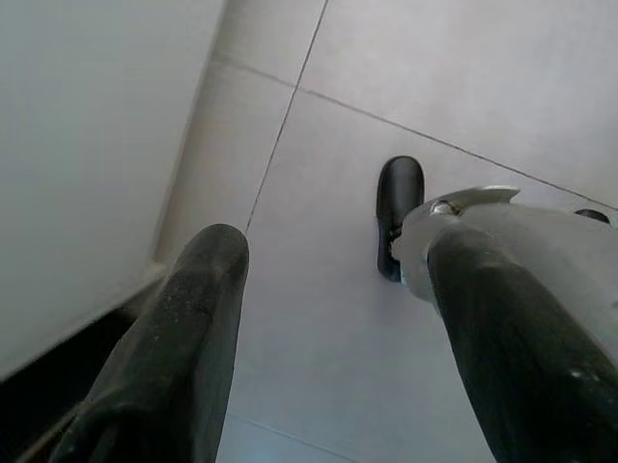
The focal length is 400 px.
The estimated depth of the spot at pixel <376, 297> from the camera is 0.639 m.
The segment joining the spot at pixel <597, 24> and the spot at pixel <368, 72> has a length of 0.331 m.
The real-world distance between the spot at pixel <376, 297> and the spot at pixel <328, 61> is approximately 0.375 m.
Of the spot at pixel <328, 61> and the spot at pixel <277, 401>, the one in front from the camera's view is the spot at pixel <328, 61>.
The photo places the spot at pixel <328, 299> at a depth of 0.644 m.
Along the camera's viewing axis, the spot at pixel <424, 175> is 0.607 m out.
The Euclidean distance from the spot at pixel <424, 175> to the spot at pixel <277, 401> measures 0.454 m.
